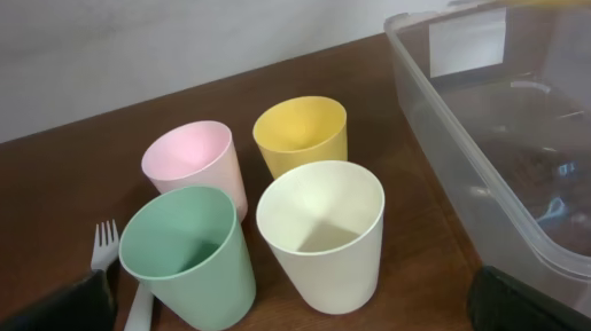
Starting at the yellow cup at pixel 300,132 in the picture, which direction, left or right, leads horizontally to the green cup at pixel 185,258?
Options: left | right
left
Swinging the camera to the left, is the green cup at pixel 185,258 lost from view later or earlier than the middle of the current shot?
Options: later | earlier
later
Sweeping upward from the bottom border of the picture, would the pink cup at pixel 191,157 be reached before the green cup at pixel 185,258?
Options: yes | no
no
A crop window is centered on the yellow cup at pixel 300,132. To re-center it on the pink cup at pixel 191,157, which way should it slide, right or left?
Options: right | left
left
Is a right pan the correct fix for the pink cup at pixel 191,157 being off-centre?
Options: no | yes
no
